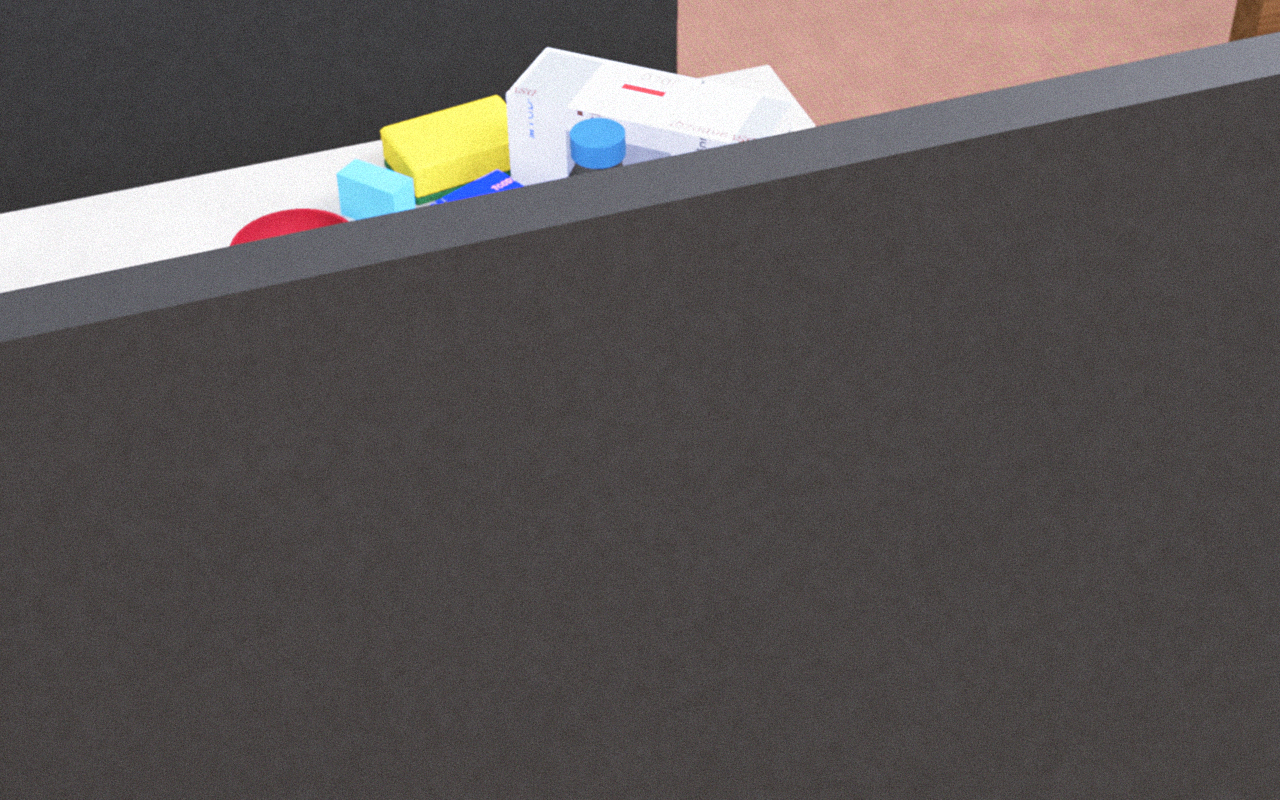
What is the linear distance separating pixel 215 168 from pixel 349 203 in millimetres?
359

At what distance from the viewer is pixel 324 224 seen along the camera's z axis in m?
1.32

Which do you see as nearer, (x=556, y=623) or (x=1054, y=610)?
(x=556, y=623)

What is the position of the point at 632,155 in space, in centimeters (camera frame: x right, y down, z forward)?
(-0.5, -15.7, 128.3)

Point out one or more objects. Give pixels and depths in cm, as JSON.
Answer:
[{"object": "block", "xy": [372, 190], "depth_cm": 133.5}]

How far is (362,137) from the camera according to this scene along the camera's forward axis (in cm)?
170.1

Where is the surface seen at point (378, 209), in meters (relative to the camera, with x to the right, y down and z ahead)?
(-0.176, -0.128, 1.343)

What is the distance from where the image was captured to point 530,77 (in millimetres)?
1306

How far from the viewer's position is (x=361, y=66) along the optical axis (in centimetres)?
165.8

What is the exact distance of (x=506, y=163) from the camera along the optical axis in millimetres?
1389

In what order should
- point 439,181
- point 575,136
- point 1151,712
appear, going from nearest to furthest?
point 1151,712, point 575,136, point 439,181

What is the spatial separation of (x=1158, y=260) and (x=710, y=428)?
0.14m

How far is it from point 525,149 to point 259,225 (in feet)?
0.60

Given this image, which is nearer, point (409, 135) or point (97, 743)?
point (97, 743)

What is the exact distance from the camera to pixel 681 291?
0.54 meters

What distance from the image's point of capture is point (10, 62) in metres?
1.55

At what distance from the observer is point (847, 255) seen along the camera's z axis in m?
0.55

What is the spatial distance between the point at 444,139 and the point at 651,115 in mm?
181
